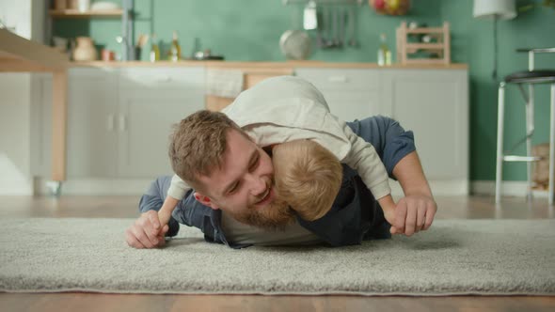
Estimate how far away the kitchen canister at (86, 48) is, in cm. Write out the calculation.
Edge pixels: (72, 53), (97, 53)
Real size: about 18.6 cm
Apparent size = 97 - 72 = 25 px
Focal length: about 570 px
Depth = focal length * real size / apparent size = 570 * 18.6 / 25 = 424.1 cm
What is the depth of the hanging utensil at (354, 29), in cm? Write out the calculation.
Edge pixels: (352, 5), (354, 48)
Real size: about 32.9 cm
Apparent size = sqrt((354 - 352)^2 + (48 - 5)^2) = 43 px
Depth = focal length * real size / apparent size = 570 * 32.9 / 43 = 436.1 cm
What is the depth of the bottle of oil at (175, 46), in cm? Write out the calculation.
Edge pixels: (175, 31), (175, 61)
Real size: about 23.2 cm
Apparent size = 61 - 31 = 30 px
Depth = focal length * real size / apparent size = 570 * 23.2 / 30 = 440.8 cm
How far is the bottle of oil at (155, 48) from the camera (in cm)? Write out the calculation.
Edge pixels: (152, 34), (152, 62)
Real size: about 20.9 cm
Apparent size = 62 - 34 = 28 px
Depth = focal length * real size / apparent size = 570 * 20.9 / 28 = 425.5 cm
